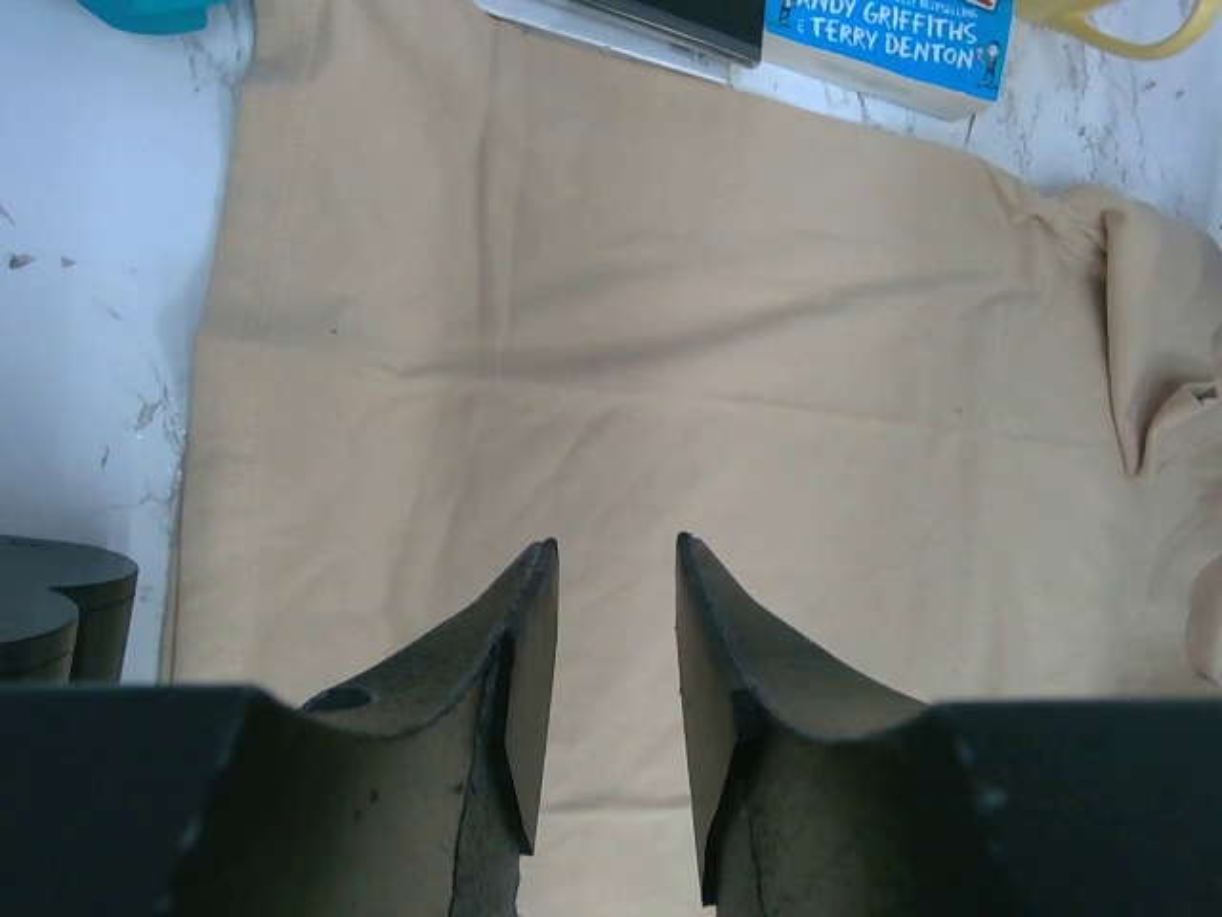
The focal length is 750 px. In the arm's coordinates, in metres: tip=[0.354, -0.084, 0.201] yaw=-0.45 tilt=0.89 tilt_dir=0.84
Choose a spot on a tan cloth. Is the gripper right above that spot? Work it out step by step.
Tan cloth: at (545, 287)
Going straight down, the gripper lands at: (480, 490)
Offset right in the picture ≈ 0.028 m
Offset up in the picture ≈ 0.089 m
Picture right, in the arm's axes = (cos(yaw), sin(yaw)) = (cos(-0.45), sin(-0.45)) = (0.900, -0.435)
Picture up, in the arm's axes = (-sin(yaw), cos(yaw)) = (0.435, 0.900)
Move = offset right × picture right + offset up × picture up = 0.028 × (0.900, -0.435) + 0.089 × (0.435, 0.900) = (0.064, 0.068) m
New position = tip + move = (0.354, -0.084) + (0.064, 0.068) = (0.418, -0.016) m
Length of the move = √(0.064² + 0.068²) = 0.093 m
Lined up (within 0.02 m)? 0.093 ≥ 0.02, so no
